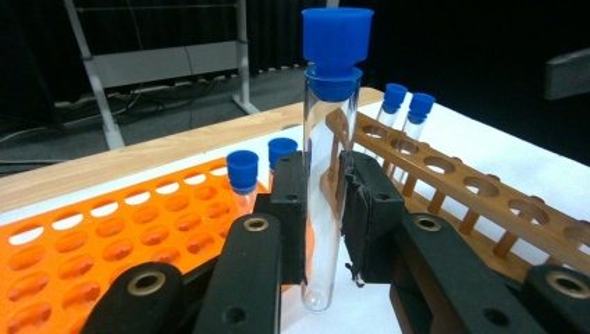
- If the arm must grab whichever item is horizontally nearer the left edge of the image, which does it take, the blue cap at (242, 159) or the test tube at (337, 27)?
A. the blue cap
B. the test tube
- A
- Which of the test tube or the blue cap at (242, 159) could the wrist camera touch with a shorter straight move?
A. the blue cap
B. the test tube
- B
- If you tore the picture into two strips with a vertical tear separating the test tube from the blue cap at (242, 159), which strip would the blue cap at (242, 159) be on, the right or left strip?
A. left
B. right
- A
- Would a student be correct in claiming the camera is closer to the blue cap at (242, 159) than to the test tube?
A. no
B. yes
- A
